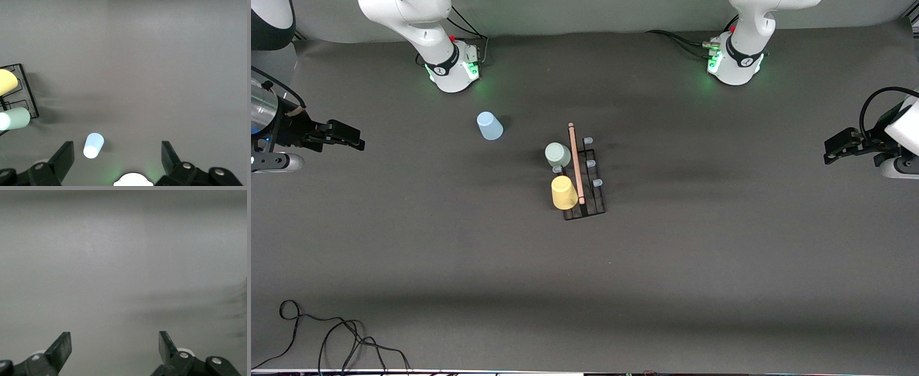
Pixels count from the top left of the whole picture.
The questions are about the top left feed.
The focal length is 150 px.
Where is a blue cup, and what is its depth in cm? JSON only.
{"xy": [93, 145], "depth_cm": 58.1}
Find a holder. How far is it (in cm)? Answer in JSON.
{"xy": [27, 93], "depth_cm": 60.5}
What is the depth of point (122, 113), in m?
0.618
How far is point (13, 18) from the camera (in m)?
0.526
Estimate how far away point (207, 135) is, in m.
0.635
